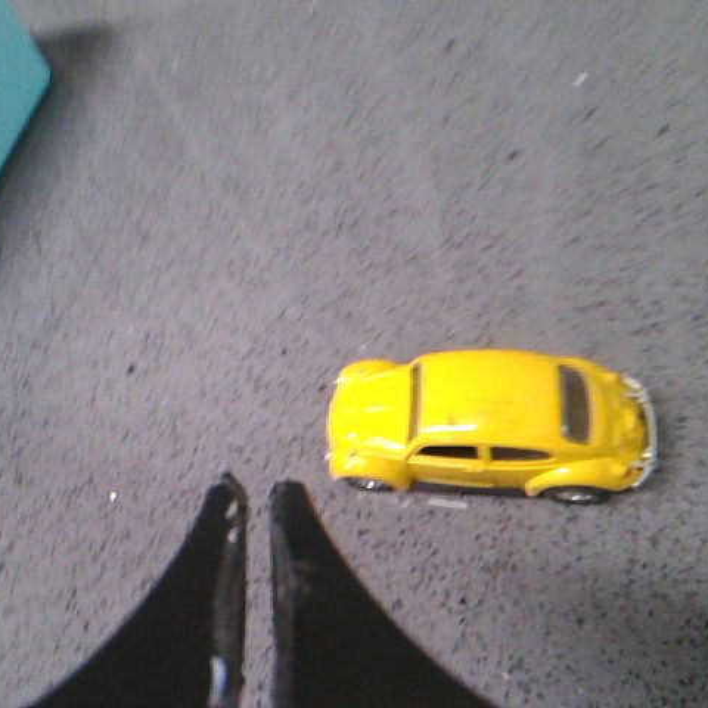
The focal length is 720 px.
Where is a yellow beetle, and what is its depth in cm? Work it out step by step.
Position in the image: (558, 428)
Opposite edges: (488, 486), (497, 349)
Size in the image = √((497 - 488)² + (486 - 349)²) = 137 px
Physical size ≈ 4.5 cm
Distance = focal length · physical size / size in the image = 720 · 4.5 / 137 = 23.6 cm
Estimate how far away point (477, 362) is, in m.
0.240
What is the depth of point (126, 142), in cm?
43.7
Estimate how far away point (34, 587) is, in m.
0.302
